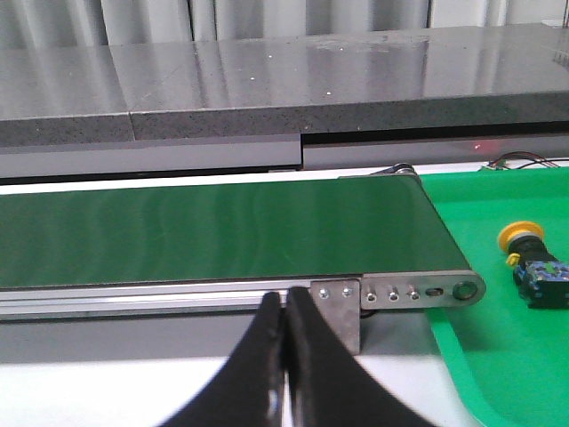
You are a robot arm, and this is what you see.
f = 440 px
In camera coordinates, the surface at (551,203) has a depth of 0.493m.
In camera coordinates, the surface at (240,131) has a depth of 0.584m.
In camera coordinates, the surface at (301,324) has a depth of 0.092m.
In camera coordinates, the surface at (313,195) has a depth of 0.400m.
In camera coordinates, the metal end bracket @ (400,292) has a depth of 0.294m.
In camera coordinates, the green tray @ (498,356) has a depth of 0.312m.
